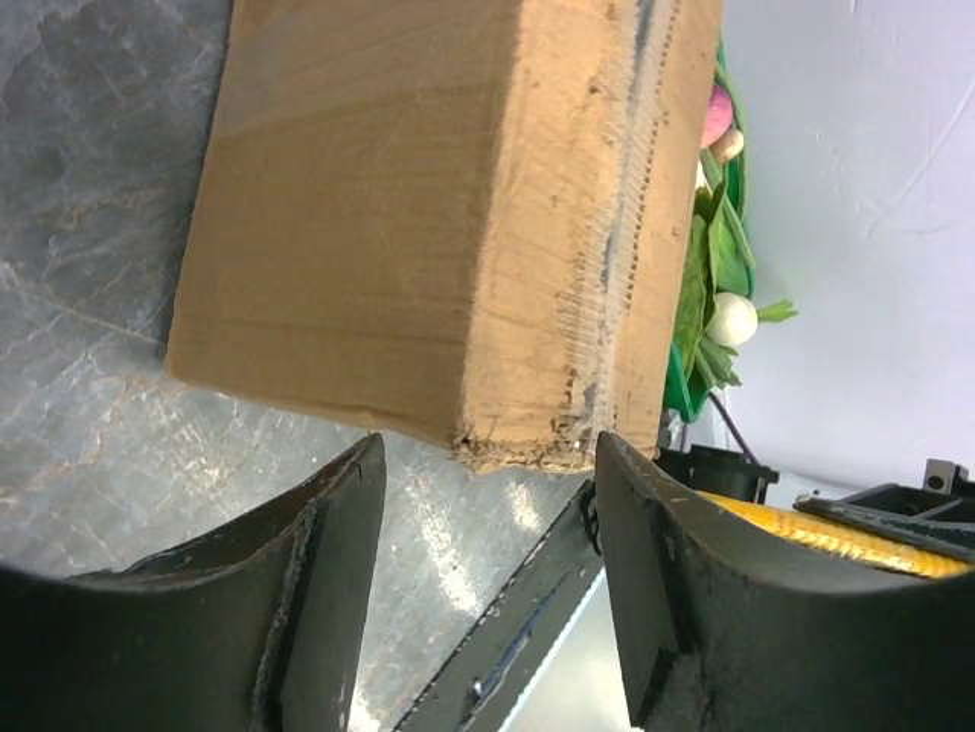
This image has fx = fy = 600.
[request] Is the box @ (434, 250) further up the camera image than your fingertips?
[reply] Yes.
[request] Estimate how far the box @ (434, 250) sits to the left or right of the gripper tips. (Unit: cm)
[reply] 1.5cm to the left.
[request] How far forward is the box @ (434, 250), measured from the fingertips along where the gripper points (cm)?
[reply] 5.5cm.
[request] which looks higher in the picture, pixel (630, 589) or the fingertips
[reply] The fingertips.
